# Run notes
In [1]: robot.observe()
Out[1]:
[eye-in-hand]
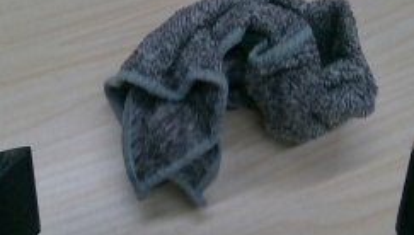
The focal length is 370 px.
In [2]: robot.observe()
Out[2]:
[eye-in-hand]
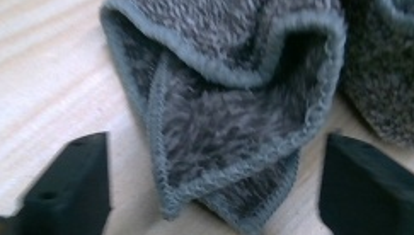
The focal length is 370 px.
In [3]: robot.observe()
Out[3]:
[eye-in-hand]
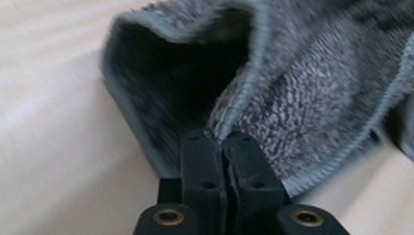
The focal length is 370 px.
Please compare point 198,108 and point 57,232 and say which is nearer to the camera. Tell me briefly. Point 57,232 is the nearer one.
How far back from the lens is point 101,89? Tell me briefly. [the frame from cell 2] Roughly 13.4 centimetres.
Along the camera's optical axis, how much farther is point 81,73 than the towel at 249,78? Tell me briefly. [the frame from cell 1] The gap is 3.2 centimetres.
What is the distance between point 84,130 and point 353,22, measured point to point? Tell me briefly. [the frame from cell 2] It's about 9.8 centimetres.
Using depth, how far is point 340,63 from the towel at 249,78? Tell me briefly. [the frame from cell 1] They're about 4.4 centimetres apart.
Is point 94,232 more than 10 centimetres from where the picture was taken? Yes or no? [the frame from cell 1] Yes.
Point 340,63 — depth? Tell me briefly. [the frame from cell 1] 18.6 centimetres, roughly.
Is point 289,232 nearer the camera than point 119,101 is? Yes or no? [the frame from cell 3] Yes.
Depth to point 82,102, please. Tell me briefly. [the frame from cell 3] I'd say 16.3 centimetres.
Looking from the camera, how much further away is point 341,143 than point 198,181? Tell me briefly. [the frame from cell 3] Depth difference is 11.6 centimetres.
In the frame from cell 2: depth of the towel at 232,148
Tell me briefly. Around 10.8 centimetres.
